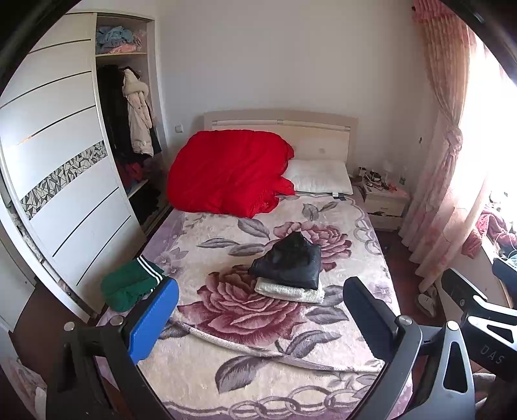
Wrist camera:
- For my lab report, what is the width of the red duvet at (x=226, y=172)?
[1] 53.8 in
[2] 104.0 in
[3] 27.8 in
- 3
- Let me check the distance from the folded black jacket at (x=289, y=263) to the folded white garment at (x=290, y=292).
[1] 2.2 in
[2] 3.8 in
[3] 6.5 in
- 2
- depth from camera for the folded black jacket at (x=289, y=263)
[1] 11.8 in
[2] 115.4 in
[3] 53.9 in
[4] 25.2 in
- 4
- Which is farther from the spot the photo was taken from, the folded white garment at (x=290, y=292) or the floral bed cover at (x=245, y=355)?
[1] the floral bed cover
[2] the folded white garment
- 2
